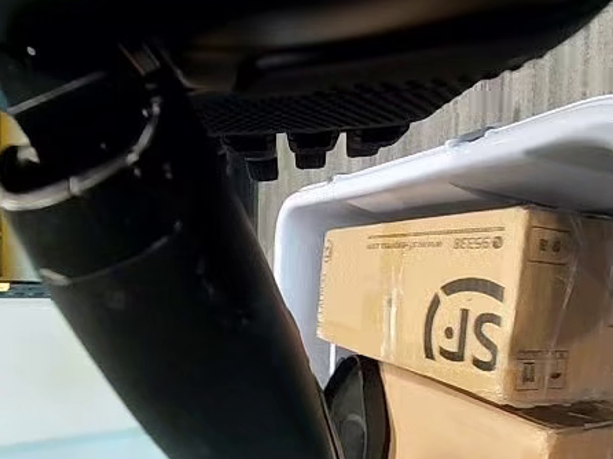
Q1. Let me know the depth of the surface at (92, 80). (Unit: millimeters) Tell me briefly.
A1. The surface at (92, 80) is at a depth of 56mm.

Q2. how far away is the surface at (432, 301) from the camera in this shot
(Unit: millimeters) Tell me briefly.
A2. The depth of the surface at (432, 301) is 377mm.

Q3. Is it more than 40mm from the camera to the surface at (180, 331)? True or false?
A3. True

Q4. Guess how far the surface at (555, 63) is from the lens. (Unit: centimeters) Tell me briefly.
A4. Relative to the camera, the surface at (555, 63) sits at a depth of 76.1cm.

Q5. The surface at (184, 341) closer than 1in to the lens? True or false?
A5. False

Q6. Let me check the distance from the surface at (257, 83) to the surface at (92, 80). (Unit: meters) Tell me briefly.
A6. The Euclidean distance from the surface at (257, 83) to the surface at (92, 80) measures 0.024m.

